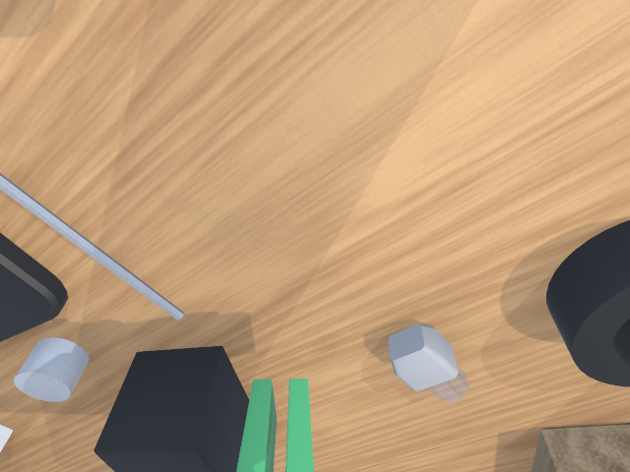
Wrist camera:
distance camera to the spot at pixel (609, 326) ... 112 millimetres
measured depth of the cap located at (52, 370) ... 148 millimetres
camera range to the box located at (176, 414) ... 137 millimetres
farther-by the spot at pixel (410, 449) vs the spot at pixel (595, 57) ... 114 millimetres
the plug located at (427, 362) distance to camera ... 135 millimetres
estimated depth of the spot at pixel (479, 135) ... 100 millimetres
